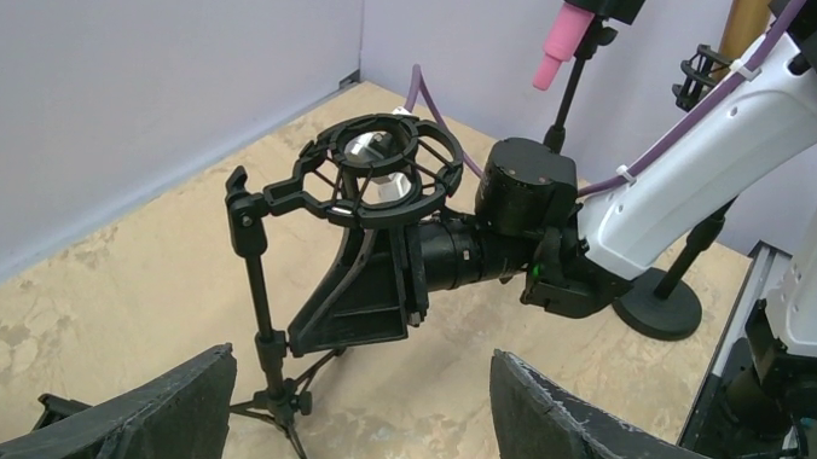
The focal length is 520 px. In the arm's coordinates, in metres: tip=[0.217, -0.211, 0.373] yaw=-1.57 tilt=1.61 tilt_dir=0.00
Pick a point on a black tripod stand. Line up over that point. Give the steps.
Black tripod stand: at (282, 400)
Spot straight below the gripper: below the picture
Error right in the picture ≈ -0.075 m
Error up in the picture ≈ 0.153 m
Picture right, in the arm's axes = (cos(yaw), sin(yaw)) = (cos(-1.57), sin(-1.57)) = (0.001, -1.000)
Picture up, in the arm's axes = (-sin(yaw), cos(yaw)) = (1.000, 0.001)
Move = error right × picture right + error up × picture up = -0.075 × (0.001, -1.000) + 0.153 × (1.000, 0.001) = (0.153, 0.075) m
New position = tip + move = (0.217, -0.211) + (0.153, 0.075) = (0.370, -0.136) m
Length of the move = √(0.153² + 0.075²) = 0.170 m
Lined up to begin with (within 0.02 m)? 0.170 ≥ 0.02, so no
